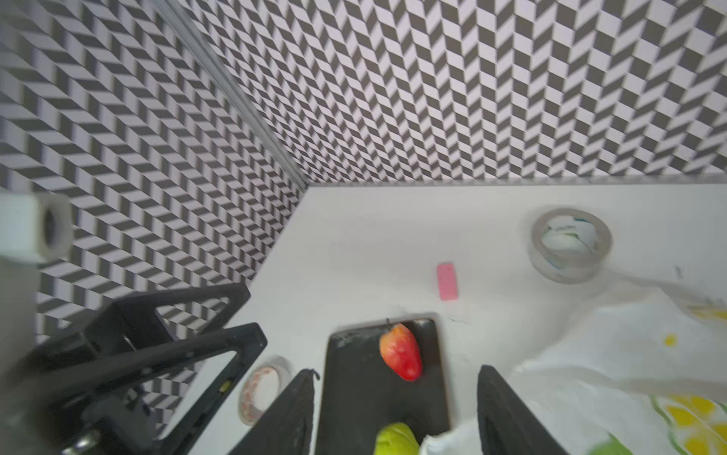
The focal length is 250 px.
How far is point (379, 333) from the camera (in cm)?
43.2
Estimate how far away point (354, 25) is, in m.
0.40
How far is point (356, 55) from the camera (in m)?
0.43
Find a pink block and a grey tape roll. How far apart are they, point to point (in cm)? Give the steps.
Pink block: at (445, 269), depth ≈ 45.9 cm
Grey tape roll: at (569, 236), depth ≈ 40.2 cm
Difference in the image plane ≈ 19.0 cm
Depth difference = 45.9 − 40.2 = 5.7 cm
Distance = √(difference in the image plane² + depth difference²) = √(19.0² + 5.7²) = 19.8 cm
